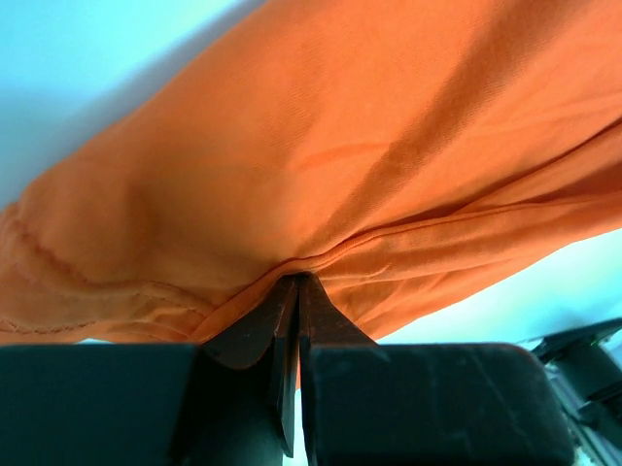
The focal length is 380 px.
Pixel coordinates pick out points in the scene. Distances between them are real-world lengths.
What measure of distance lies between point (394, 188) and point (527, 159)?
0.201 ft

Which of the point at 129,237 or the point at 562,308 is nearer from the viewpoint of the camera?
the point at 129,237

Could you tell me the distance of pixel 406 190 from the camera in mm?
130

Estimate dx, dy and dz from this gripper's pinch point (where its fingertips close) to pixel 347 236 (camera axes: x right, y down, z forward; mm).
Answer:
(18, -17, -15)

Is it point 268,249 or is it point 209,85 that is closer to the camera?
point 209,85

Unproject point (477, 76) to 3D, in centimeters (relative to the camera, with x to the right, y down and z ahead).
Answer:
(4.7, -4.7, 10.8)

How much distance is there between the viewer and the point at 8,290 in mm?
100

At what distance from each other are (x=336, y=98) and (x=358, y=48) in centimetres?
1.3

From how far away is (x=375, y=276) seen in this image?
0.154 metres

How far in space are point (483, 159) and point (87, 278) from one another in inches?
5.35

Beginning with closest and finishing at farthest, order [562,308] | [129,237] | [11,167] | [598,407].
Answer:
1. [11,167]
2. [129,237]
3. [562,308]
4. [598,407]

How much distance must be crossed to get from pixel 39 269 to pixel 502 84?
138 mm

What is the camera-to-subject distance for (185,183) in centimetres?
10.0

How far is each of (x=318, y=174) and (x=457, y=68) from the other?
0.162 feet

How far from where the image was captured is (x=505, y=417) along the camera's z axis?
30 millimetres

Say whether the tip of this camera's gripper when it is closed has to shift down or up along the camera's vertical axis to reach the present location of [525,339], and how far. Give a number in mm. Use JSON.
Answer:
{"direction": "down", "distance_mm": 92}

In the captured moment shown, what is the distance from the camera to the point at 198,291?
0.428 feet

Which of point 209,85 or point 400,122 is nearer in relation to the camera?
point 209,85

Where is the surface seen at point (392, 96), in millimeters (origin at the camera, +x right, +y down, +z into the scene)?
(22, -39, 105)

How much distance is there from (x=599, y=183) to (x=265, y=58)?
0.161 meters

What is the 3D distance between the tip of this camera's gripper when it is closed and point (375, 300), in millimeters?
39

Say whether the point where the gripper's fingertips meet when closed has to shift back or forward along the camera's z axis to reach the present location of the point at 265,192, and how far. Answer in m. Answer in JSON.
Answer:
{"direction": "back", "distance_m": 0.040}

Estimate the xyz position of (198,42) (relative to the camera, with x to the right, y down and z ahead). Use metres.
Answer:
(-0.023, -0.039, 0.075)

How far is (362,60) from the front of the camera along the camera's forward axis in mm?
92

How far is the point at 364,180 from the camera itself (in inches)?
4.90

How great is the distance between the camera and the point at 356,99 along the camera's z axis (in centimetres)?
10.1

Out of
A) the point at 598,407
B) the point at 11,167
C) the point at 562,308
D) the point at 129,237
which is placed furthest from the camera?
the point at 598,407
